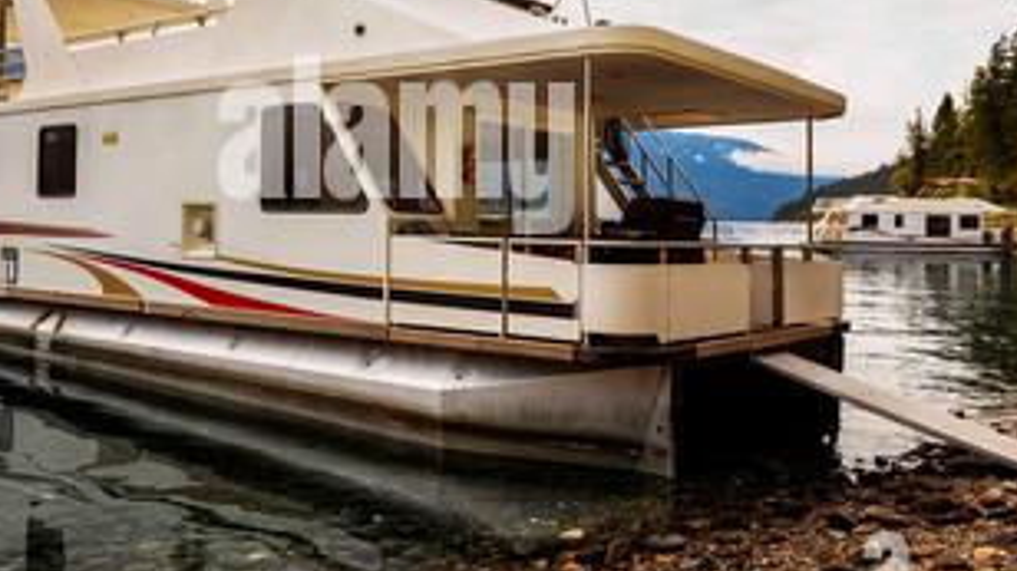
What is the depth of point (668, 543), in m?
6.672
